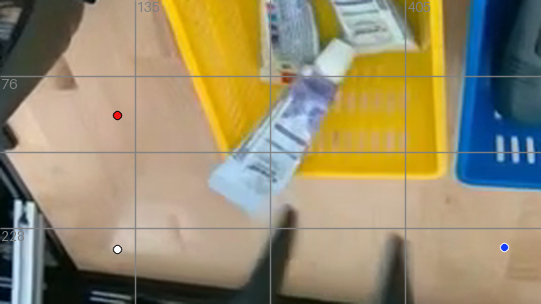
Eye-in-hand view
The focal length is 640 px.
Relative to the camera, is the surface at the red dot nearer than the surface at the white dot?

Yes.

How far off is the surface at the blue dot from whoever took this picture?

Approx. 46.3 centimeters.

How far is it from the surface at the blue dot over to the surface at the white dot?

Approx. 32.0 centimeters.

